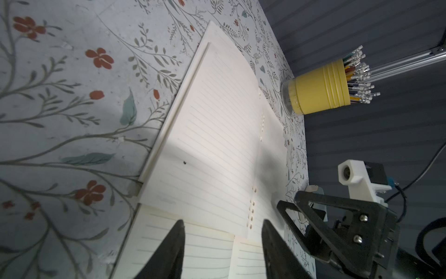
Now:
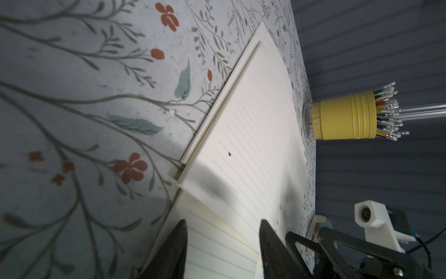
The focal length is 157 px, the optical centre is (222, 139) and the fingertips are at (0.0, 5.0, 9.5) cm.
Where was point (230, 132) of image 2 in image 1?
[182, 143]
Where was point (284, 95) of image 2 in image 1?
[244, 88]
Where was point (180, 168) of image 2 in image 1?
[139, 182]
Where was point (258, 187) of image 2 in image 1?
[222, 179]
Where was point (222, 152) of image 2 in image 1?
[177, 163]
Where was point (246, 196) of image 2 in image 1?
[210, 193]
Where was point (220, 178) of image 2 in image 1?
[178, 186]
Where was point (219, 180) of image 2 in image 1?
[177, 187]
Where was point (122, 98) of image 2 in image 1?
[70, 142]
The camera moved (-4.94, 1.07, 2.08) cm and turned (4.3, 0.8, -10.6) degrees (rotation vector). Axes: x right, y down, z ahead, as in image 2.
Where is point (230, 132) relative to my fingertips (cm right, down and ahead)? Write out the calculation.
In image 1: (182, 143)
Lens distortion: small
With the camera's turn undone = (182, 143) rotated by (-4.3, -0.8, 10.6) degrees = (178, 147)
Shift in x = 178 - 230 = -52 px
Pixels from centre = 178 - 222 = -44 px
Depth = (focal length * move right - pixels from centre * move ahead) / shift = (157 * (-4.94) - (-44) * 2.08) / (-52) = (-775.58 - (-91.52)) / (-52) = -684.06 / (-52) = 13.2 cm
Right of the camera = (x - centre x) * depth / focal length = (230 - 222) * 13.2 / 157 = 0.7 cm
Down from the camera = (y - centre y) * depth / focal length = (132 - 139) * 13.2 / 157 = -0.6 cm
Offset = (right, down, depth) - fingertips = (0.7, -0.6, 13.2) - (0.0, 5.0, 9.5) = (0.7, -5.6, 3.7) cm
Between the fingers? no
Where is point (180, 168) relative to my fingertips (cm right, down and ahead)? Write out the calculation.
In image 1: (139, 182)
Lens distortion: small
With the camera's turn undone = (139, 182) rotated by (-4.3, -0.8, 10.6) degrees = (127, 178)
Shift in x = 127 - 180 = -53 px
Pixels from centre = 127 - 222 = -95 px
Depth = (focal length * move right - pixels from centre * move ahead) / shift = (157 * (-4.94) - (-95) * 2.08) / (-53) = (-775.58 - (-197.6)) / (-53) = -577.98 / (-53) = 10.9 cm
Right of the camera = (x - centre x) * depth / focal length = (180 - 222) * 10.9 / 157 = -2.9 cm
Down from the camera = (y - centre y) * depth / focal length = (168 - 139) * 10.9 / 157 = 2.0 cm
Offset = (right, down, depth) - fingertips = (-2.9, 2.0, 10.9) - (0.0, 5.0, 9.5) = (-2.9, -3.0, 1.4) cm
Between the fingers? no
